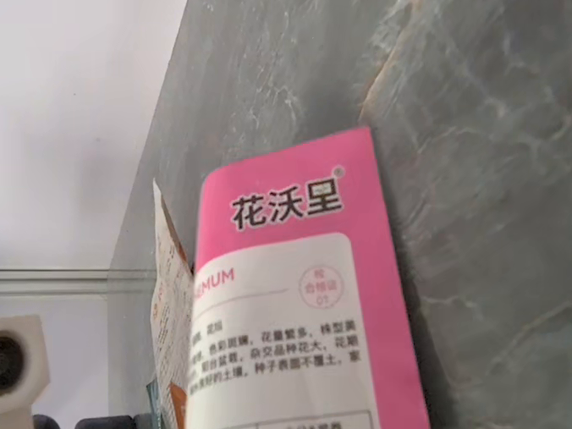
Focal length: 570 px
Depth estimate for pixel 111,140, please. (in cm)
In camera coordinates, pixel 111,140 has a depth of 52.3 centimeters.

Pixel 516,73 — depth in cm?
The distance from the camera to pixel 516,73 is 9.7 centimeters.

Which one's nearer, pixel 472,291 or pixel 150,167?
Between pixel 472,291 and pixel 150,167, the one closer to the camera is pixel 472,291.

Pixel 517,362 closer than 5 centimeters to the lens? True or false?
false

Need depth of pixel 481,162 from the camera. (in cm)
In this image, the depth of pixel 481,162 is roughly 10.4 centimeters.

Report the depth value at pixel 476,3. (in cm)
Relative to the camera, pixel 476,3 sits at a depth of 10.7 centimeters.

